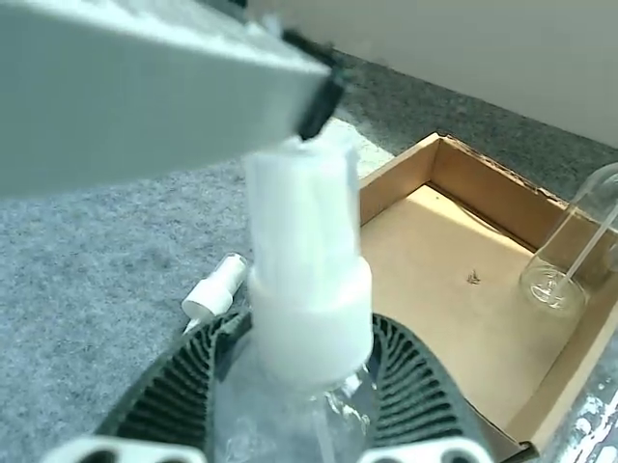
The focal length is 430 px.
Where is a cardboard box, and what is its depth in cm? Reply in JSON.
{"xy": [456, 224], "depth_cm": 30.8}
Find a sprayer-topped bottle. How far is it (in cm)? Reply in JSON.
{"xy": [294, 391], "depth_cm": 10.2}
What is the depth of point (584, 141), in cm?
39.7
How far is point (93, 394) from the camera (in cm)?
21.2
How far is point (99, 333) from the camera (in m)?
0.23
